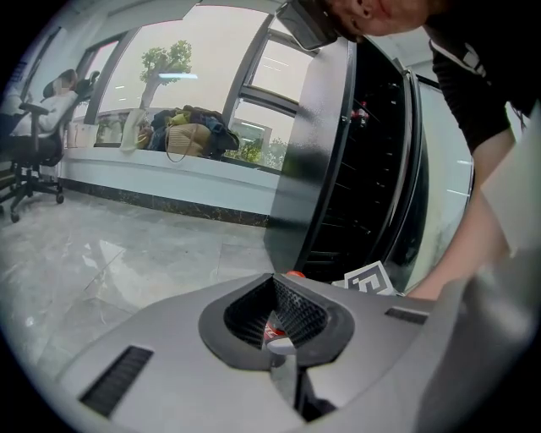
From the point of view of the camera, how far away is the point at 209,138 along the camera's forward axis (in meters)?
0.695

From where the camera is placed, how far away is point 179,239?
0.527 m

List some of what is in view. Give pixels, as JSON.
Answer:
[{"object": "black fridge", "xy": [363, 169]}]

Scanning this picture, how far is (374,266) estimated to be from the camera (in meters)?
0.144

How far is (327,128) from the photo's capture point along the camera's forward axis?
0.293m

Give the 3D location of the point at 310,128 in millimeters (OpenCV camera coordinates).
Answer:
(133, -294, 378)

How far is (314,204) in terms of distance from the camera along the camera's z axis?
1.032 feet

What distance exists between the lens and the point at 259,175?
80.3 centimetres

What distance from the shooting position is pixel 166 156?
24.28 inches

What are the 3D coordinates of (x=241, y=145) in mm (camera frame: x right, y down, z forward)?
(-257, -582, 995)

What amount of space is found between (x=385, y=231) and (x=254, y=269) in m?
0.540

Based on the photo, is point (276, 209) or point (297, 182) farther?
point (276, 209)

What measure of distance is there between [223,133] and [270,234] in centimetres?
71.5

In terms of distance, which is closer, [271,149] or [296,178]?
[296,178]

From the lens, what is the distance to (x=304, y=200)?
0.360m

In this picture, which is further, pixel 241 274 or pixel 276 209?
pixel 276 209

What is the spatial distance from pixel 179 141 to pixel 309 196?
0.811 m

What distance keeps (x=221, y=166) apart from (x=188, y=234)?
44.5cm
